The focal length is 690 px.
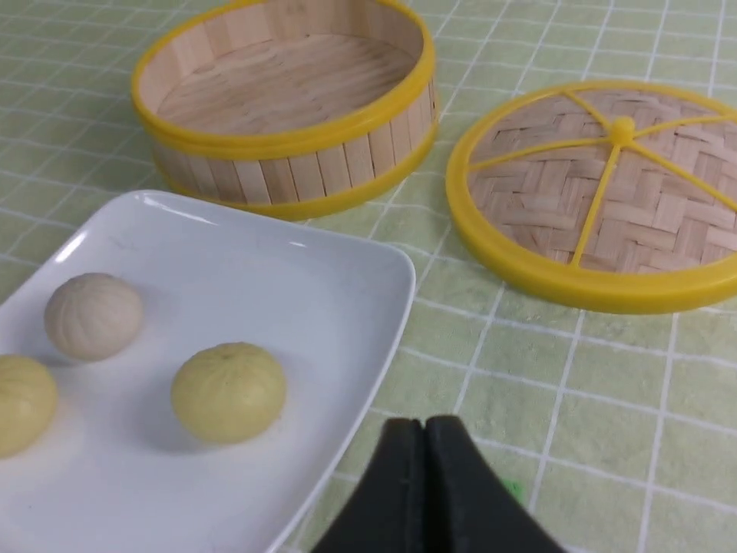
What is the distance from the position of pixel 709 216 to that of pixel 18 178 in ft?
1.650

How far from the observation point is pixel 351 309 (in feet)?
1.328

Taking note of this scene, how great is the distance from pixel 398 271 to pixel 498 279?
6.5 centimetres

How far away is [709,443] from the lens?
1.058 ft

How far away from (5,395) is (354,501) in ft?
1.063

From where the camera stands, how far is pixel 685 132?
44.3cm

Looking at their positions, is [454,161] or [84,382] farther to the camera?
[454,161]

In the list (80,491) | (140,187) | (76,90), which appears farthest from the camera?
(76,90)

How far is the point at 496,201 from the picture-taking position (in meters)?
0.437

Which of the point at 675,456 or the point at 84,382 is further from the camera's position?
the point at 84,382

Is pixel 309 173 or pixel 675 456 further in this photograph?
pixel 309 173

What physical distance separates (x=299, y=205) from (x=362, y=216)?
4.4 cm

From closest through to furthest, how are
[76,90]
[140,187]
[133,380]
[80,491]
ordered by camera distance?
[80,491] < [133,380] < [140,187] < [76,90]

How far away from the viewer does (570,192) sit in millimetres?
420

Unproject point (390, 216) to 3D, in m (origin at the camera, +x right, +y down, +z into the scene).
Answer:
(0.015, -0.040, 0.470)

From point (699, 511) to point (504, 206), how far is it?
20.7 centimetres

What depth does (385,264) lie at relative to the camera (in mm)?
406

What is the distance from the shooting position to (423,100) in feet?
1.591

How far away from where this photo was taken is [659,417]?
13.20 inches

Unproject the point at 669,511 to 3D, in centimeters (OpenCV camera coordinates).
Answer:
(13.3, 10.4, 30.2)

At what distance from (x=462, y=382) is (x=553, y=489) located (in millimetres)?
74

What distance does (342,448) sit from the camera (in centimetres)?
32.5

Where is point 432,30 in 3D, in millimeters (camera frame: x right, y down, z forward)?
(60, -231, 658)
